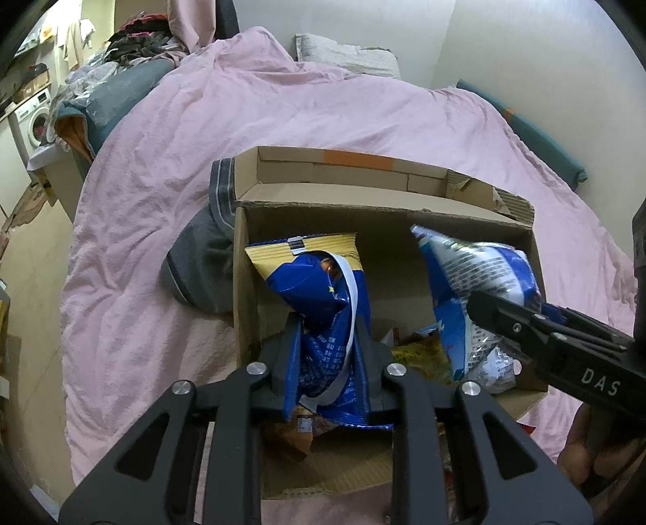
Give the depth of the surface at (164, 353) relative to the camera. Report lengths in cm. Roughly 19.6 cm
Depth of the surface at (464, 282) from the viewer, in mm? Roughly 132 mm
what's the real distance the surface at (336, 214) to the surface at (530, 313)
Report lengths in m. Roughly 0.127 m
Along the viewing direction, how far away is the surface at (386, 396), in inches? Roughly 2.7 in
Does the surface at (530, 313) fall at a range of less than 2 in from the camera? No
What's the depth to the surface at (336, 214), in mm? Roughly 155 mm
